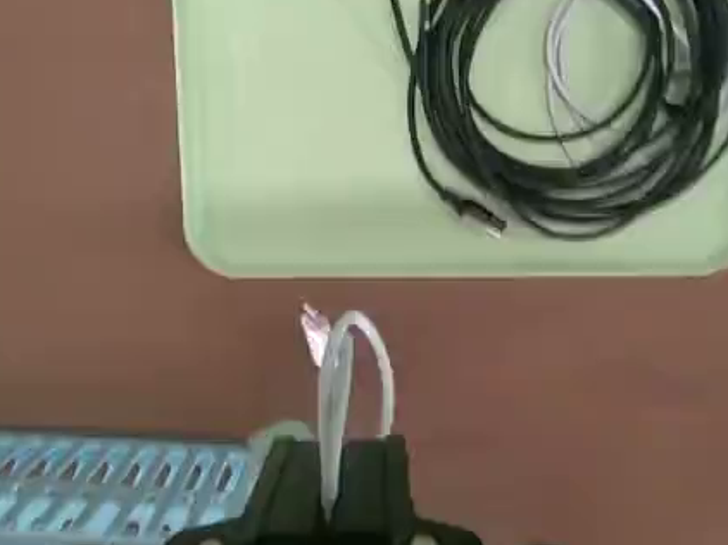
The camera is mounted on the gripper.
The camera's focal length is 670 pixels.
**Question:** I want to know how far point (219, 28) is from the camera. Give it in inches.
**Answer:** 16.3

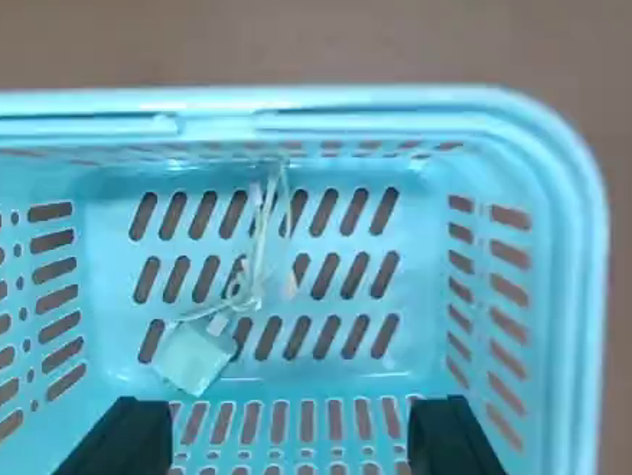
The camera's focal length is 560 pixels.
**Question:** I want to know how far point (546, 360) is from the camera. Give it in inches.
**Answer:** 9.9

